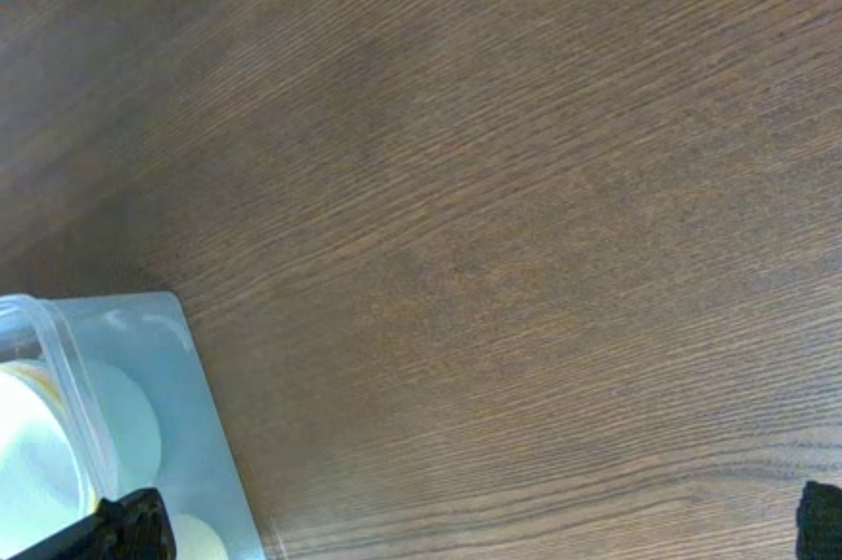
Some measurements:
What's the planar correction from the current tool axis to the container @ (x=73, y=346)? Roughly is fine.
Left 19 cm; down 8 cm
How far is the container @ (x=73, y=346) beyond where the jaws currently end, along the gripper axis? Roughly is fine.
Approx. 19 cm
